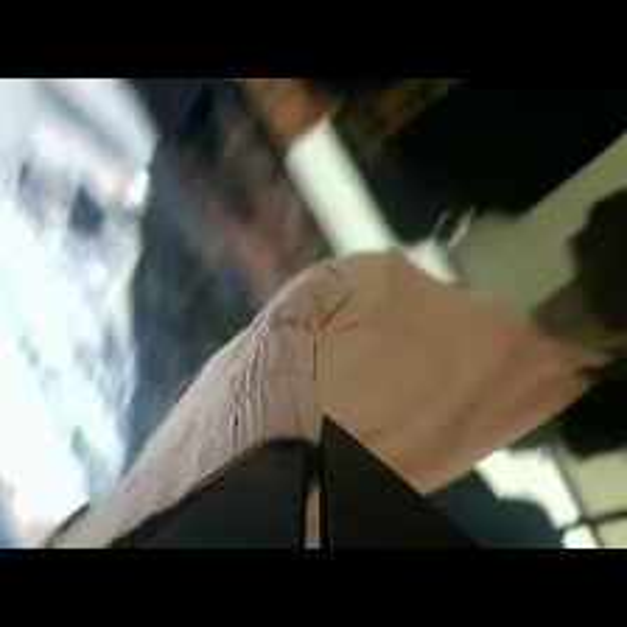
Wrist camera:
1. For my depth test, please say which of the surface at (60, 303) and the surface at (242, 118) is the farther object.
surface at (242, 118)
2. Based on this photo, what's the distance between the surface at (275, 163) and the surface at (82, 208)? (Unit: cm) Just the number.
34.6
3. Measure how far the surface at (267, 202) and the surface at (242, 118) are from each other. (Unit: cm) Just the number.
16.5
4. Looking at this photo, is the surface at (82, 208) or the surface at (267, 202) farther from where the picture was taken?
surface at (267, 202)
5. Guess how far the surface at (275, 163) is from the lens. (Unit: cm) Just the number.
106.1
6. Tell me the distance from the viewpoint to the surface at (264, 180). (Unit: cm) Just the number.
104.7
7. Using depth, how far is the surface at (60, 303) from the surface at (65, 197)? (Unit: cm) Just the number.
13.4
